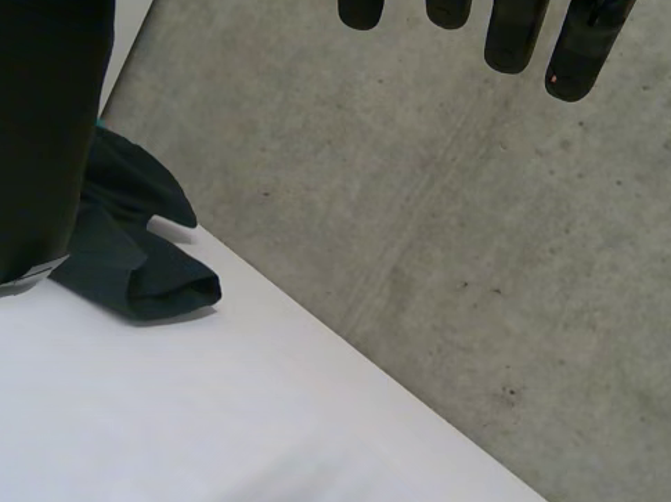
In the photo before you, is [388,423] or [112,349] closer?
[112,349]

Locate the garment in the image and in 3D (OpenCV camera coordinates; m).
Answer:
(132, 253), at (-0.194, 0.002, 0.522)

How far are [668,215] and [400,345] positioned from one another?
0.340 m

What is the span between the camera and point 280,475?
41.9 centimetres

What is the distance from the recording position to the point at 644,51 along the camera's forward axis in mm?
574

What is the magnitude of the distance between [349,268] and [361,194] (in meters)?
0.101

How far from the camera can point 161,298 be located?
54.5cm

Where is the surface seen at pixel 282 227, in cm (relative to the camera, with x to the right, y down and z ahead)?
(-7.4, -3.4, 77.9)

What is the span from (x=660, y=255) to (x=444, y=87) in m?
0.312

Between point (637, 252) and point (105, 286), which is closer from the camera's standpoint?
point (105, 286)

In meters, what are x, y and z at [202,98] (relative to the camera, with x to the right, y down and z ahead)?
(-0.208, -0.238, 0.844)

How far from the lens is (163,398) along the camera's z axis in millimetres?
425

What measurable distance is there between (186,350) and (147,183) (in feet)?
0.705

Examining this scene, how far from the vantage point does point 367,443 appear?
1.722ft

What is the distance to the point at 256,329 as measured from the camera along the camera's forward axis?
61.5 cm

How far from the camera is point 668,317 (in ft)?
1.869

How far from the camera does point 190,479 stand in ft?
1.204

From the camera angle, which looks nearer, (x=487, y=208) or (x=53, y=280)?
(x=53, y=280)
